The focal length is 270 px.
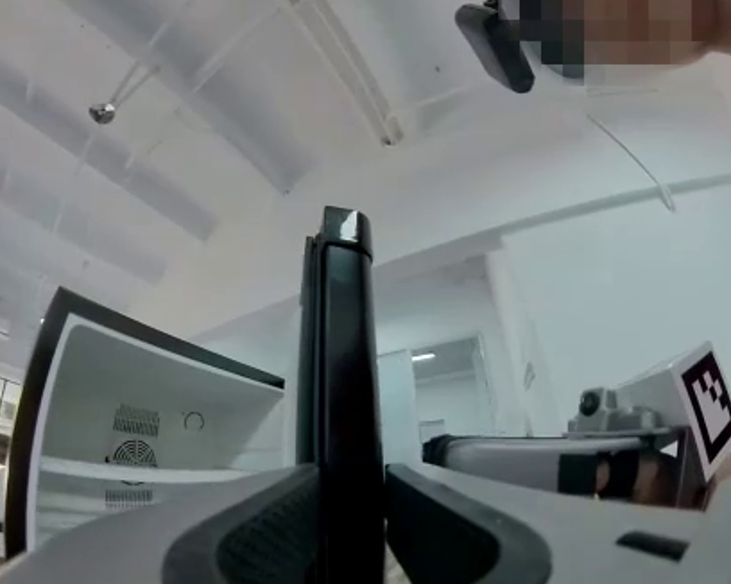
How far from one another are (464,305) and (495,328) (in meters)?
0.549

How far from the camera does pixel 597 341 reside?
105.1cm

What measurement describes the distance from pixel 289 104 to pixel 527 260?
2.359m

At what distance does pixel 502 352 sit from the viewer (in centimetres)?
305.3

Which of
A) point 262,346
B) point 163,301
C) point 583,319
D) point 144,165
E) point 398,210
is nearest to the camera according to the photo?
point 583,319

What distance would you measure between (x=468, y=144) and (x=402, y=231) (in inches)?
37.43

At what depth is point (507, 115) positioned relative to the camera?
1.963m

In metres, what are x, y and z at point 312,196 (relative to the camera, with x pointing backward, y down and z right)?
(-2.604, -0.946, -0.506)

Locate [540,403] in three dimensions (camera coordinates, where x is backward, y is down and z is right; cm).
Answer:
(-134.7, 62.2, 103.5)

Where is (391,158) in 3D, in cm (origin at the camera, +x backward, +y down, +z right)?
(-230.9, -117.3, 22.9)

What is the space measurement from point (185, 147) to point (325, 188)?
1.657 metres

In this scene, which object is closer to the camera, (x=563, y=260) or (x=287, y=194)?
(x=563, y=260)

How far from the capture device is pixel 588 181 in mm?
1378

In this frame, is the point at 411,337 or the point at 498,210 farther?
the point at 411,337

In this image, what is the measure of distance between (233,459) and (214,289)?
2711 mm

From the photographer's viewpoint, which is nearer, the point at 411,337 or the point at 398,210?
the point at 398,210

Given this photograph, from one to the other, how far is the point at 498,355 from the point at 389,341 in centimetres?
153.2

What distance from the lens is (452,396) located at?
598.0 cm

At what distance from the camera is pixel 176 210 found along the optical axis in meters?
3.121

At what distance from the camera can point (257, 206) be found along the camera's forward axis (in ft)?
10.321

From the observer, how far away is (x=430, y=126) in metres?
2.287

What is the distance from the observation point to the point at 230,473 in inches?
15.34

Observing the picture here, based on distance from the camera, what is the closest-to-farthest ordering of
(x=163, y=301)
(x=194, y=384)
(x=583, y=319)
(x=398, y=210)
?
(x=194, y=384)
(x=583, y=319)
(x=398, y=210)
(x=163, y=301)
